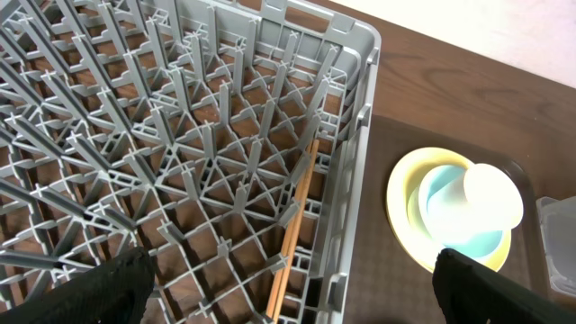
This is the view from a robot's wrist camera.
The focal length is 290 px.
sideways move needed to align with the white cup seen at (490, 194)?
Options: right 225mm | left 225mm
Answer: right 225mm
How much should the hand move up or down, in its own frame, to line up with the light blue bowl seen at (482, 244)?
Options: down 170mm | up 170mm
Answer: down 170mm
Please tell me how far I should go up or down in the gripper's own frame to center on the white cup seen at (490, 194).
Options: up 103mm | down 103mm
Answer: down 103mm
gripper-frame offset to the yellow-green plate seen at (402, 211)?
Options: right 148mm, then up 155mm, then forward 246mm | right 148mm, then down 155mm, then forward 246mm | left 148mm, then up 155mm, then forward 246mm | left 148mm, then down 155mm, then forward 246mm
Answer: right 148mm, then down 155mm, then forward 246mm
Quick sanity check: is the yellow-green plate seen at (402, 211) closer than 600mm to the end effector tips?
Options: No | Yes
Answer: Yes
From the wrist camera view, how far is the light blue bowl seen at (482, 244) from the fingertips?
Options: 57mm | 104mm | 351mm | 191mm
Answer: 351mm
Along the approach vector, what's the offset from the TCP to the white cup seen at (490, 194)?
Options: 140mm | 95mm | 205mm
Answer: 205mm
